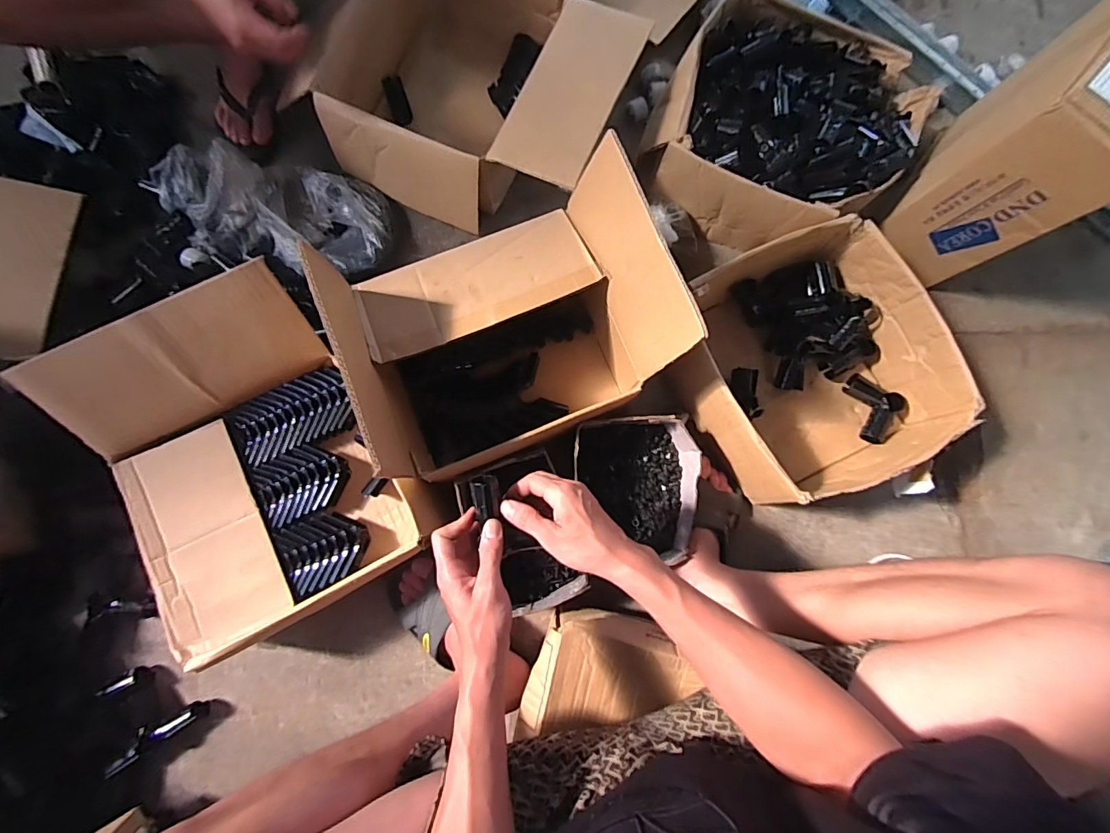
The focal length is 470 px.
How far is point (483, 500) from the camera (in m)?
0.47
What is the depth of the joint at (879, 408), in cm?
72.0
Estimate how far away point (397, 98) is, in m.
0.80
